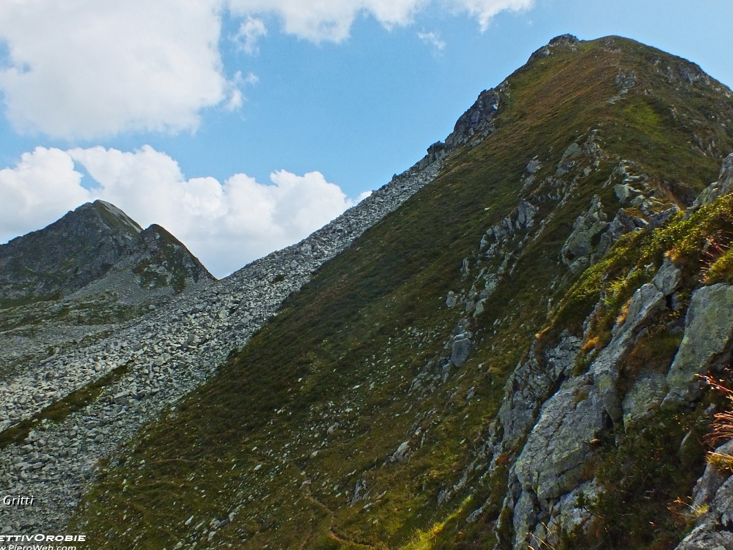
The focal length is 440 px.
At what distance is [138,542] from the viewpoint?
92.3ft

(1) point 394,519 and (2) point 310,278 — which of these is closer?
(1) point 394,519

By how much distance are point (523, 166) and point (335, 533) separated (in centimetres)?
4821

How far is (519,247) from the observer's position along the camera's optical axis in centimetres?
3637

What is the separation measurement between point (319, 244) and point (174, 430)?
40333mm

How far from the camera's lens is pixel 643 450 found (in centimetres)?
918

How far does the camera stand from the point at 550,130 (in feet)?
195

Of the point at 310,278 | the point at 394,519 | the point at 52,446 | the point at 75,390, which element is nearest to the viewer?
the point at 394,519

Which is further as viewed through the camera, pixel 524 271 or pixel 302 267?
pixel 302 267

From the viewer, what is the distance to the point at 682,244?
12592 millimetres

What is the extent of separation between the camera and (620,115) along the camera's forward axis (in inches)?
1928

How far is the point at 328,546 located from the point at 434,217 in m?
43.8

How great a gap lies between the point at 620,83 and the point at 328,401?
6047 centimetres

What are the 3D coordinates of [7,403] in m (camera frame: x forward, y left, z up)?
(46.22, 38.58, -13.80)

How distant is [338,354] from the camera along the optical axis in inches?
1601

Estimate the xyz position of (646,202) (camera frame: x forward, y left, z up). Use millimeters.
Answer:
(28584, -18122, 4721)

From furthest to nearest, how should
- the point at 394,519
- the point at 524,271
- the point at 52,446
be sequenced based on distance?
the point at 52,446
the point at 524,271
the point at 394,519

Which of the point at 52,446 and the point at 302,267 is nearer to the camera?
the point at 52,446

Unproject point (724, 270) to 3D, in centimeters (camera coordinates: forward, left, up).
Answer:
(1023, -826, 10)

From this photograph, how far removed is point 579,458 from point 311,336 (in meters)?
36.7

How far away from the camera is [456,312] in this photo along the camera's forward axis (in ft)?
118

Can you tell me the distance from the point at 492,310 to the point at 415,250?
22.0 m

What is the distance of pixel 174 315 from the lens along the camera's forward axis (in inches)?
2452
